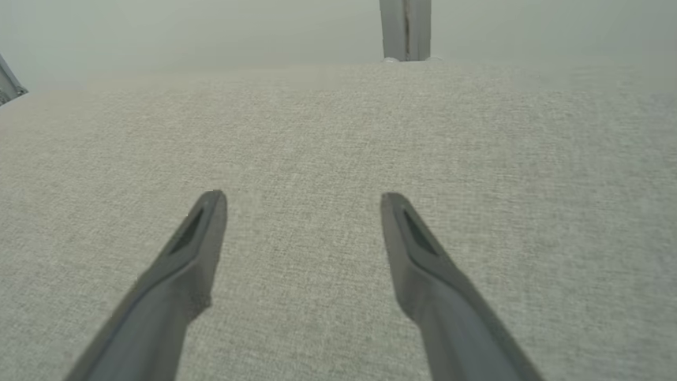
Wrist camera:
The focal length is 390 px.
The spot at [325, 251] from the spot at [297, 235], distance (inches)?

0.7 inches.

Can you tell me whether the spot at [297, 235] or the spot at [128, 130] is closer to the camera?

The spot at [297, 235].

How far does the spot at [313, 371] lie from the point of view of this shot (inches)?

6.1 inches.

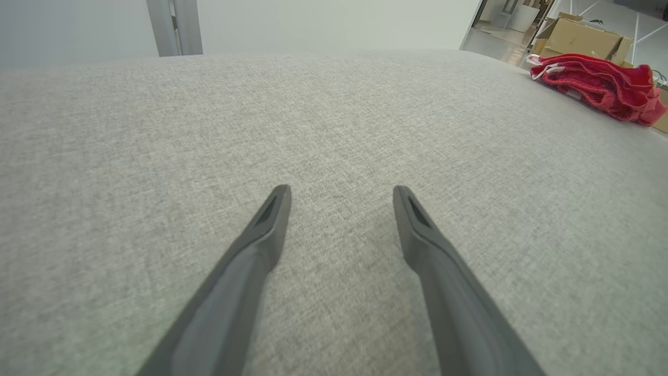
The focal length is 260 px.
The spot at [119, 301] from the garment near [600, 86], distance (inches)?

19.1 inches.

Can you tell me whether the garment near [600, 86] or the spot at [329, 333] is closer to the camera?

The spot at [329, 333].

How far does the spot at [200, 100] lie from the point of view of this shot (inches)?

5.9 inches.

